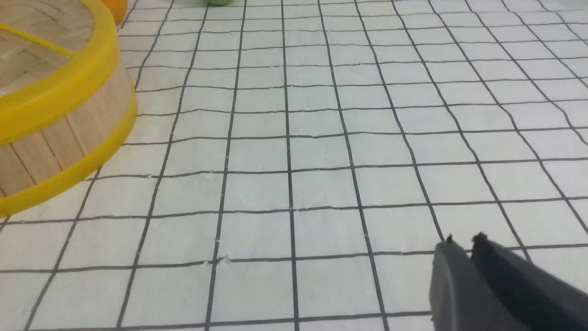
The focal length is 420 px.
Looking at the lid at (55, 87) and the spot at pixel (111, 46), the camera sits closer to the lid at (55, 87).
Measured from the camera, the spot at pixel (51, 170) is 303 millimetres away.
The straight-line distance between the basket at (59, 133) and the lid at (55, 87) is 35 millimetres.
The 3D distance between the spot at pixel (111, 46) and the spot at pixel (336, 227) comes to 228 millimetres.
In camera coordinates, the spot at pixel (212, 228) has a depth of 284 millimetres.
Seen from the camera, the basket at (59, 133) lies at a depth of 297 millimetres.
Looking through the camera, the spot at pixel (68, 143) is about 306 millimetres away.
